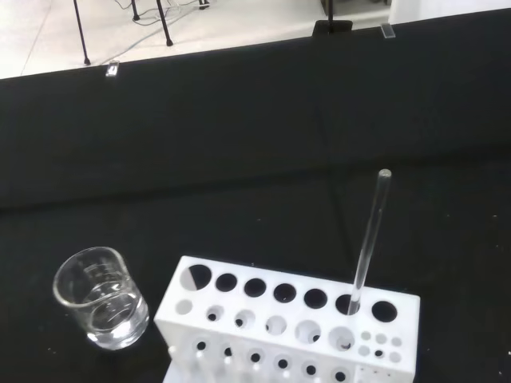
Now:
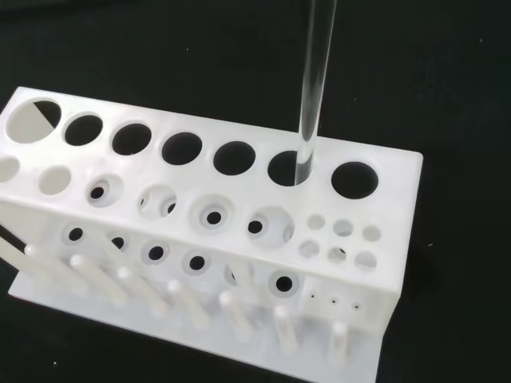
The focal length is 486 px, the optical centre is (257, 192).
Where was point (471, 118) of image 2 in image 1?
[448, 265]
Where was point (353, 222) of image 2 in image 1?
[386, 335]
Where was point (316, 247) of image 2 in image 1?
[368, 350]
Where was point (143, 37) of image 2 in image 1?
[230, 210]
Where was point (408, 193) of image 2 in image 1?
[414, 319]
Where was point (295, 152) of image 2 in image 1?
[350, 295]
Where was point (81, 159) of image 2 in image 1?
[228, 300]
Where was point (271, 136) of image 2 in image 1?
[335, 285]
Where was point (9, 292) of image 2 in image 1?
[163, 382]
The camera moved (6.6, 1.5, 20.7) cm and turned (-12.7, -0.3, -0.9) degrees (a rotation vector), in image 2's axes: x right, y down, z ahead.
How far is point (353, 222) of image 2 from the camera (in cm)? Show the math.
In image 1: (386, 335)
Lens distortion: small
With the camera's turn undone = (386, 335) rotated by (12.7, 0.3, 0.9) degrees = (382, 225)
Parallax in x = 382 - 353 = 29 px
Pixels from centre = 382 - 257 = 125 px
Depth = (focal length * move right - pixels from centre * move ahead) / parallax = (486 * 6.6 - 125 * 20.7) / 29 = (3207.6 - 2587.5) / 29 = 620.1 / 29 = 21.4 cm
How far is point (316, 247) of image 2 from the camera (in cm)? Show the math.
In image 1: (368, 350)
Lens distortion: small
With the camera's turn undone = (368, 350) rotated by (12.7, 0.3, 0.9) degrees = (364, 239)
Parallax in x = 364 - 316 = 48 px
Pixels from centre = 364 - 257 = 107 px
Depth = (focal length * move right - pixels from centre * move ahead) / parallax = (486 * 6.6 - 107 * 20.7) / 48 = (3207.6 - 2214.9) / 48 = 992.7 / 48 = 20.7 cm
